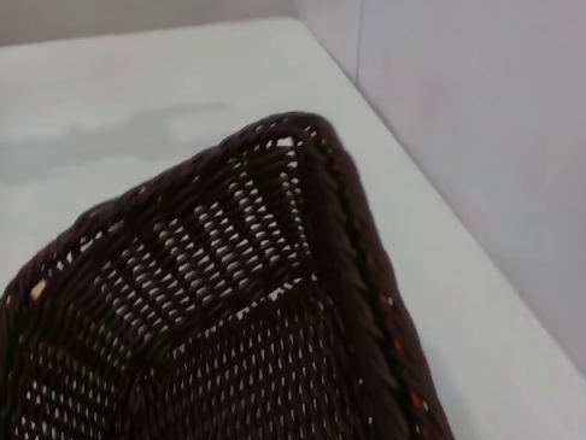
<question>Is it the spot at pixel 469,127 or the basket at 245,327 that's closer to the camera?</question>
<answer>the basket at 245,327</answer>
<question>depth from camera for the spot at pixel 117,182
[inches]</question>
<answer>23.2 in</answer>
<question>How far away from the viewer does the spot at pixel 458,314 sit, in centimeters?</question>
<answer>48.1 cm</answer>
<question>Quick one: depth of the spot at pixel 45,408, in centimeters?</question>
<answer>35.5 cm</answer>
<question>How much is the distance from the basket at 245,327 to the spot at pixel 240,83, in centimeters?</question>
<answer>34.5 cm</answer>
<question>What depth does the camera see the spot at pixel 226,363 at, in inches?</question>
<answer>16.8 in</answer>
